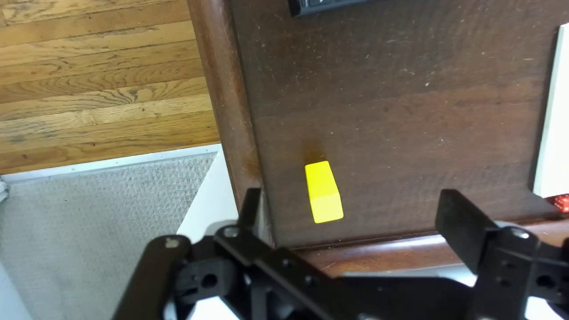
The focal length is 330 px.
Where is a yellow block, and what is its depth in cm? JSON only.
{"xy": [326, 210], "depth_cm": 30.4}
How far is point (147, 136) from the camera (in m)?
1.067
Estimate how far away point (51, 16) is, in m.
0.930
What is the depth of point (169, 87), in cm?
100.8
